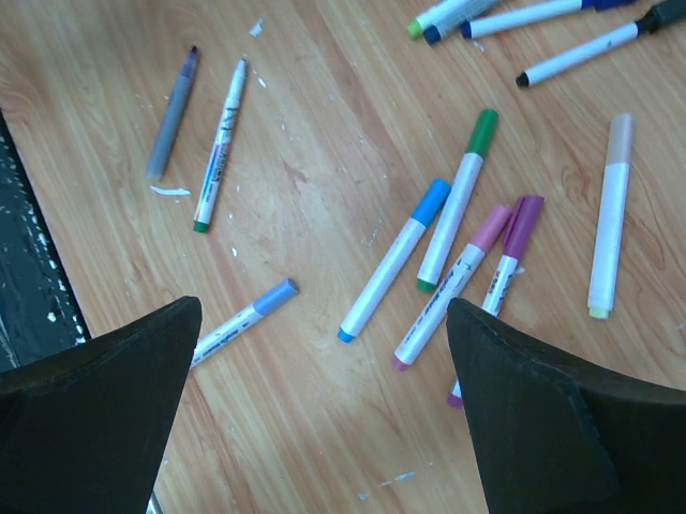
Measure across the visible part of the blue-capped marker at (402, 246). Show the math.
True size ~ 12.2 cm
Opposite edges: (342, 341), (445, 181)
Size in the image = sqrt((445 - 342)**2 + (341 - 181)**2) = 190 px
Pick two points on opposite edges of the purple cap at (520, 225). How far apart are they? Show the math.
True size ~ 3.9 cm
Opposite edges: (508, 255), (533, 195)
Size in the image = sqrt((533 - 508)**2 + (255 - 195)**2) = 65 px
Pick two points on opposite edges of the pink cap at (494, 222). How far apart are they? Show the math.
True size ~ 3.0 cm
Opposite edges: (478, 247), (505, 206)
Size in the image = sqrt((505 - 478)**2 + (247 - 206)**2) = 49 px
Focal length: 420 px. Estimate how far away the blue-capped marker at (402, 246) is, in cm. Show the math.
Depth = focal length * true size / size in the image = 420 * 12.2 / 190 = 27.0 cm
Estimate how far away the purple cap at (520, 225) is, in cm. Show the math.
Depth = focal length * true size / size in the image = 420 * 3.9 / 65 = 25.2 cm
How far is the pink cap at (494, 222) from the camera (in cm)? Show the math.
Depth = focal length * true size / size in the image = 420 * 3.0 / 49 = 25.7 cm
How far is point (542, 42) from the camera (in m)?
0.266
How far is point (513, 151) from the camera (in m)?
0.267
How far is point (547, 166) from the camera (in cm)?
26.3
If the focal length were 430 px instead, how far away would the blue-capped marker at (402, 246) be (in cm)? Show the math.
Depth = focal length * true size / size in the image = 430 * 12.2 / 190 = 27.6 cm
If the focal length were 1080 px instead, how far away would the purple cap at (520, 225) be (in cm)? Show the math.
Depth = focal length * true size / size in the image = 1080 * 3.9 / 65 = 64.8 cm
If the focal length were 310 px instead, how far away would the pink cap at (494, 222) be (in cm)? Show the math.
Depth = focal length * true size / size in the image = 310 * 3.0 / 49 = 19.0 cm
